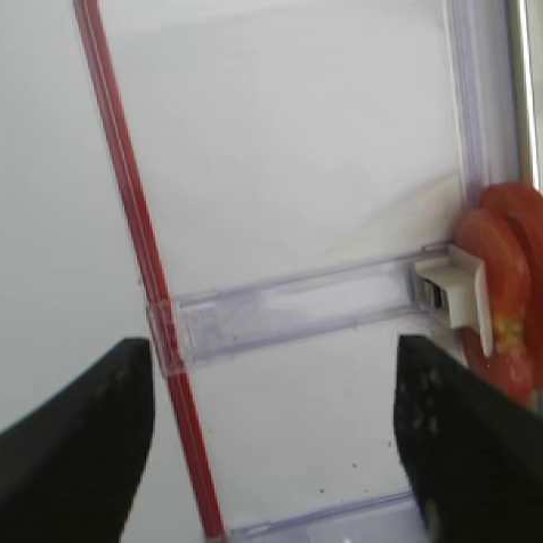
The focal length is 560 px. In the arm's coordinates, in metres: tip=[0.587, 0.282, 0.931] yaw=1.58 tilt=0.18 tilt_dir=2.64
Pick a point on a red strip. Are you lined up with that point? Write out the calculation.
Red strip: pixel (195, 464)
Where the gripper would land: (242, 234)
Error right in the picture ≈ -0.027 m
Error up in the picture ≈ -0.124 m
Picture right, in the arm's axes = (cos(yaw), sin(yaw)) = (cos(1.58), sin(1.58)) = (-0.009, 1.000)
Picture up, in the arm's axes = (-sin(yaw), cos(yaw)) = (-1.000, -0.009)
Move = error right · picture right + error up · picture up = -0.027 · (-0.009, 1.000) + (-0.124) · (-1.000, -0.009) = (0.124, -0.026) m
New position = tip + move = (0.587, 0.282) + (0.124, -0.026) = (0.711, 0.256) m
Distance to move = √(0.124² + (-0.026)²) = 0.127 m
Lined up (within 0.02 m)? 0.127 ≥ 0.02, so no
